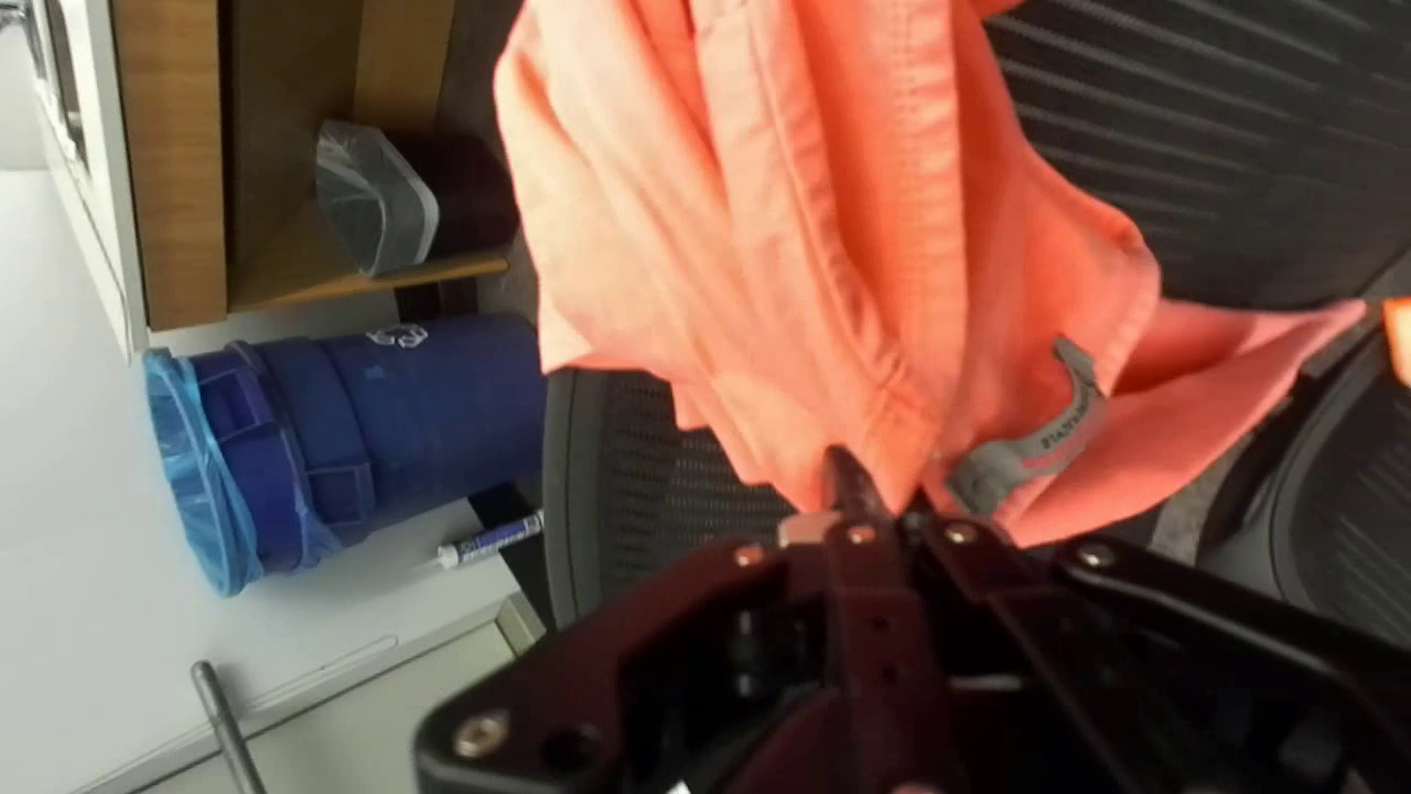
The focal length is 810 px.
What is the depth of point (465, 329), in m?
2.010
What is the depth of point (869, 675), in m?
0.089
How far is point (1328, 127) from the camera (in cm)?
28.2
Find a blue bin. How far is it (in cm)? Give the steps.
Location: (325, 437)
Opposite edges: (341, 337), (361, 538)
Size in the image = √((361 - 341)² + (538 - 337)²) = 202 px
Actual size ≈ 45.0 cm
Depth = focal length × actual size / size in the image = 810 × 45.0 / 202 = 180.4 cm
